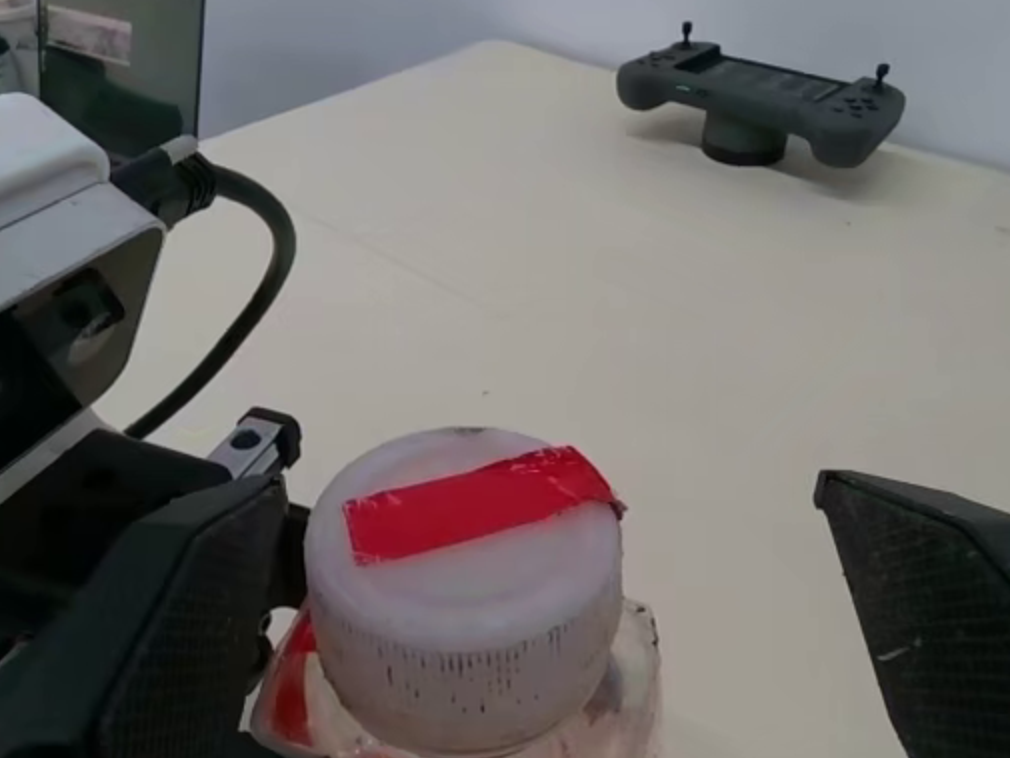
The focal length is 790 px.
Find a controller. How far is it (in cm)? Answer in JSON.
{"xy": [757, 105], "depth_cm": 56.8}
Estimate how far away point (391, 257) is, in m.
0.514
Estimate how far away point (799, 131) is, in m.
0.552
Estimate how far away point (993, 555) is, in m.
0.071
